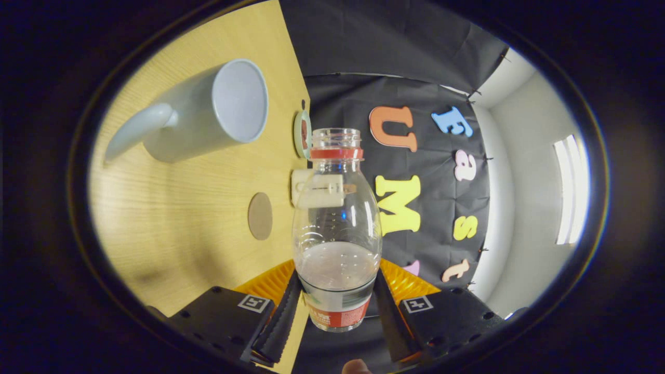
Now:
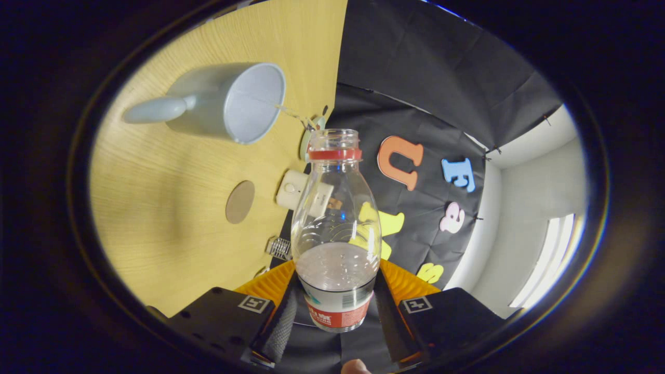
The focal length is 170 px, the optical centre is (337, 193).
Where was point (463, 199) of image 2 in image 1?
[466, 144]
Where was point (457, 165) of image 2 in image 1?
[448, 115]
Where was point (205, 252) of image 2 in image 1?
[249, 275]
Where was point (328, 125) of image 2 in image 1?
[313, 118]
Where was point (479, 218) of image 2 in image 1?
[489, 158]
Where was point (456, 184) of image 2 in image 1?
[454, 132]
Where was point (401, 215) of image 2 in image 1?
[415, 177]
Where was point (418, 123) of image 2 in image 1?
[395, 89]
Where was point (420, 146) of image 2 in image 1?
[405, 109]
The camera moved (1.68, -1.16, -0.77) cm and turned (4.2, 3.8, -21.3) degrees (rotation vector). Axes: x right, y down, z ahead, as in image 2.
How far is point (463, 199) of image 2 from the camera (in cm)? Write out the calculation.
Match in image 1: (466, 144)
Lens distortion: too large to triangulate
Depth: about 103.9 cm
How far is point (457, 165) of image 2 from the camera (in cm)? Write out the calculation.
Match in image 1: (448, 115)
Lens distortion: too large to triangulate
Depth: about 103.9 cm
